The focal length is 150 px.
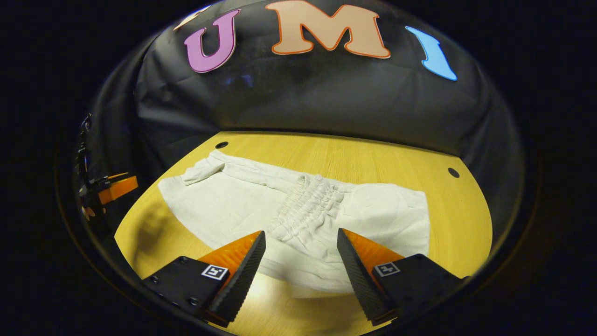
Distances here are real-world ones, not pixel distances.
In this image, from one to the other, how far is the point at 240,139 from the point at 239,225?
0.464m

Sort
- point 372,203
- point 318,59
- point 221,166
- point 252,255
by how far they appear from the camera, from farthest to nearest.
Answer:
point 221,166
point 318,59
point 372,203
point 252,255

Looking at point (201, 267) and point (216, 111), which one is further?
point (216, 111)

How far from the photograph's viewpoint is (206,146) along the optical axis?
0.605m

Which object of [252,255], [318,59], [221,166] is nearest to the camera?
[252,255]

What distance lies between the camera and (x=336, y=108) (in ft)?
1.389

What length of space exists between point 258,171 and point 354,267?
359 millimetres

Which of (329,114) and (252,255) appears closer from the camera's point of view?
(252,255)

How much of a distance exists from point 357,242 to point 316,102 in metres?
0.451

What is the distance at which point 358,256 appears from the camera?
88 millimetres

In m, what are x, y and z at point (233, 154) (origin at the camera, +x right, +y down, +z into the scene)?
(-0.241, -0.071, 0.509)

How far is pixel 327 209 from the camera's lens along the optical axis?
23.4cm

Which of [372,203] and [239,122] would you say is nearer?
[372,203]

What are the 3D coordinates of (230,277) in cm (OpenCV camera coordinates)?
(-4.2, 7.2, 6.2)

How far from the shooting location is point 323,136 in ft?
1.774

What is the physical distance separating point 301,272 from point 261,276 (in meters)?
0.061

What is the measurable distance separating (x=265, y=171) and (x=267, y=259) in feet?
0.842

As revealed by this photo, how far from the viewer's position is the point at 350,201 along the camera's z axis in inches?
9.66

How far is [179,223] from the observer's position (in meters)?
0.252

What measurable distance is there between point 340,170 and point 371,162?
9.9 cm

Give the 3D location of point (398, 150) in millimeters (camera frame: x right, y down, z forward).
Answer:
(339, -83, 432)

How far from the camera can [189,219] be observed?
0.869 feet

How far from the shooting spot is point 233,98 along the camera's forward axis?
1.591ft
